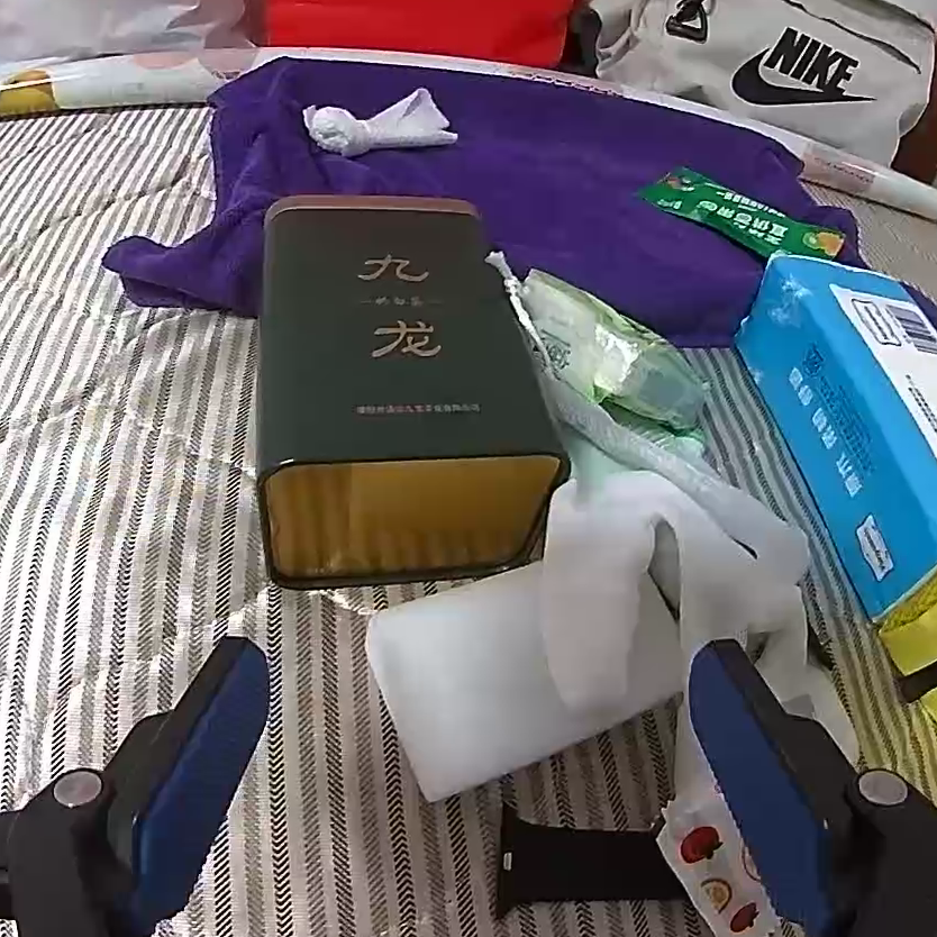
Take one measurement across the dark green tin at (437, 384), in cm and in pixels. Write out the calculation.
Physical size ≈ 7.6 cm
Edge pixels: (255, 395), (539, 379)
Apparent size = sqrt((539 - 255)^2 + (395 - 379)^2) = 284 px
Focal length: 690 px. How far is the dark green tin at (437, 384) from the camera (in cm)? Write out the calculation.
Distance = focal length * physical size / apparent size = 690 * 7.6 / 284 = 18.5 cm
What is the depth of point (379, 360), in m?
0.180
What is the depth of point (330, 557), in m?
0.194
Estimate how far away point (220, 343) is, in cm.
26.1
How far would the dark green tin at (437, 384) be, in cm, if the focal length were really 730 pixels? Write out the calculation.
Distance = focal length * physical size / apparent size = 730 * 7.6 / 284 = 19.5 cm
